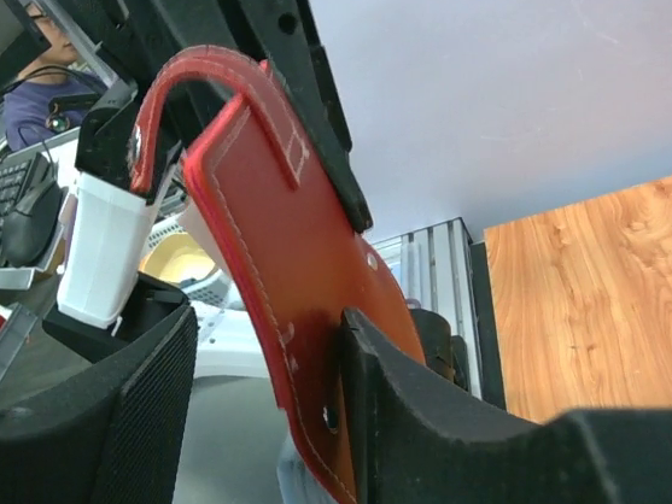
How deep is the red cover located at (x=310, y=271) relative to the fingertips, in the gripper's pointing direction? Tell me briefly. 6 millimetres forward.
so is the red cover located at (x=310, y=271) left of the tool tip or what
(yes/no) no
